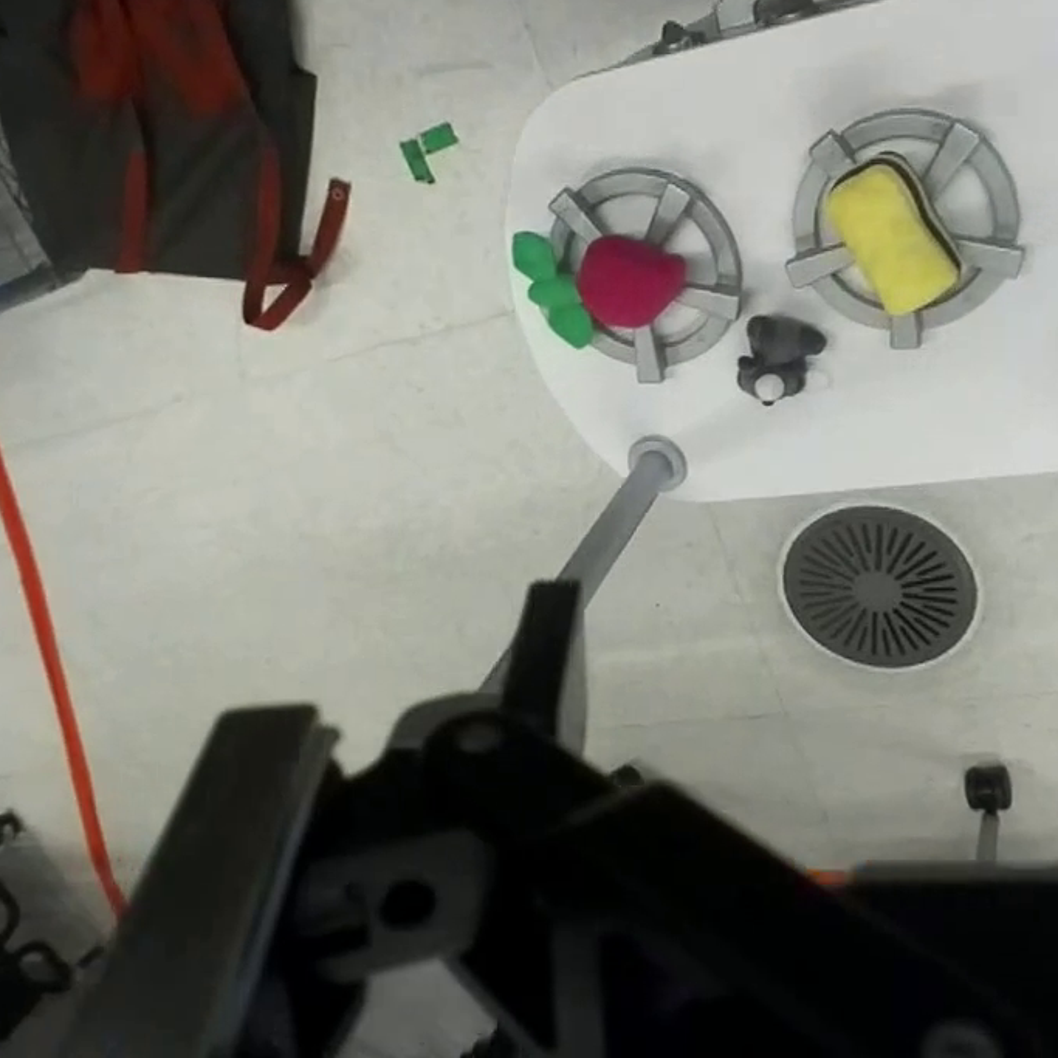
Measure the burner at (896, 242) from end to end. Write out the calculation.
True span ≈ 13.5 cm
Endpoints: (850, 318), (968, 125)
Span in pixels = √((968 - 850)² + (318 - 125)²) = 226 px
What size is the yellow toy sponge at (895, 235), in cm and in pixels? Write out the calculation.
True span ≈ 8.6 cm
Endpoints: (855, 170), (937, 301)
Span in pixels = √((937 - 855)² + (301 - 170)²) = 155 px
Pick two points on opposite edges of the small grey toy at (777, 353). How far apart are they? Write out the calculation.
True span ≈ 5.6 cm
Endpoints: (756, 397), (795, 319)
Span in pixels = √((795 - 756)² + (397 - 319)²) = 87 px
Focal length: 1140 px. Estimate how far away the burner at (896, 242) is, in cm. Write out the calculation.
Depth = focal length × true span / span in pixels = 1140 × 13.5 / 226 = 68.1 cm
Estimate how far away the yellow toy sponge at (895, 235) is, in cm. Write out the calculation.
Depth = focal length × true span / span in pixels = 1140 × 8.6 / 155 = 63.3 cm
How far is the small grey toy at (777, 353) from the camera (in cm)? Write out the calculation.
Depth = focal length × true span / span in pixels = 1140 × 5.6 / 87 = 73.4 cm
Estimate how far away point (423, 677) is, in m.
1.680
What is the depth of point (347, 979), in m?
0.111
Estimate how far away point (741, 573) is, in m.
1.441
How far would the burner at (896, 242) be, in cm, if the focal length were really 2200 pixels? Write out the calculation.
Depth = focal length × true span / span in pixels = 2200 × 13.5 / 226 = 131.4 cm
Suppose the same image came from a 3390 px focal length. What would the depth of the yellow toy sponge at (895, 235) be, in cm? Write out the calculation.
Depth = focal length × true span / span in pixels = 3390 × 8.6 / 155 = 188.1 cm
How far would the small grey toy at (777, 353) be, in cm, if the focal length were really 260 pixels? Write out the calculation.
Depth = focal length × true span / span in pixels = 260 × 5.6 / 87 = 16.7 cm
